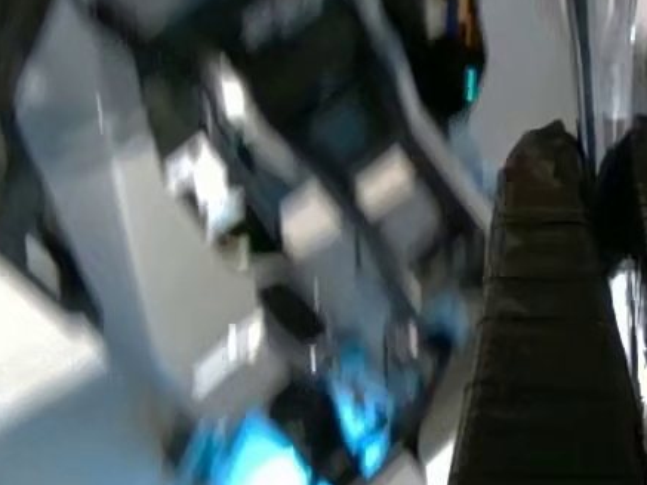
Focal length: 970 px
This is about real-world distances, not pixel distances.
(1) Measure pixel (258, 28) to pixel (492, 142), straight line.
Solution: 32.7 centimeters.
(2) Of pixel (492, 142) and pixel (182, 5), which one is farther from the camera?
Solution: Pixel (492, 142).
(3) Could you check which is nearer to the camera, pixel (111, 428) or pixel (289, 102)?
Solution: Pixel (289, 102).
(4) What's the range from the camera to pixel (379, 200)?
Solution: 88.4 centimeters.
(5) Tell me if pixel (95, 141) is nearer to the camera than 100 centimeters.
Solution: Yes.
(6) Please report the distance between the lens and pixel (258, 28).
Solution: 74.4 centimeters.
